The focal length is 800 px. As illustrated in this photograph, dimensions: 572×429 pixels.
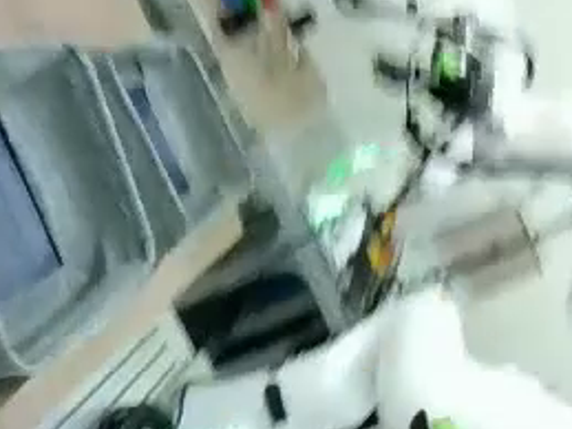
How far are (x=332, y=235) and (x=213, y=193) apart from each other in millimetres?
1088

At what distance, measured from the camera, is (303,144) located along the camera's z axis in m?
2.387

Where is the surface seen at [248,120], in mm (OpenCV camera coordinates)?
(-91, -235, 1997)

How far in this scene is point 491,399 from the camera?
0.916m

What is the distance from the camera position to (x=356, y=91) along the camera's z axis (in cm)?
343.5

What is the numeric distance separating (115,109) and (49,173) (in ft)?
0.381

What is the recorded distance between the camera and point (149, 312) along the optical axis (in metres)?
0.854

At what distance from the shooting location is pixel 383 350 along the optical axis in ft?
3.254

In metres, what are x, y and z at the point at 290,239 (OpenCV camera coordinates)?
(0.013, 0.064, 2.055)

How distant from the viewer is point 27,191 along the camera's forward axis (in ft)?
2.340

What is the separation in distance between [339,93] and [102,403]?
2.659m

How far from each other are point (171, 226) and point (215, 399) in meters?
0.330

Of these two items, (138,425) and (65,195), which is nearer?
(65,195)

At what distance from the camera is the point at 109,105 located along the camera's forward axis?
793 millimetres

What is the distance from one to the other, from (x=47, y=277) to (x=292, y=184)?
144.0 centimetres

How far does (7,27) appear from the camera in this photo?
0.800 metres

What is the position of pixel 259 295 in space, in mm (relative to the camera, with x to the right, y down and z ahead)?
(-69, 217, 2163)

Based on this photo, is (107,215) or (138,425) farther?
(138,425)

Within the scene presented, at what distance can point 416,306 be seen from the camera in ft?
3.333

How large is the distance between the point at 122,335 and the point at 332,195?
1.472 meters
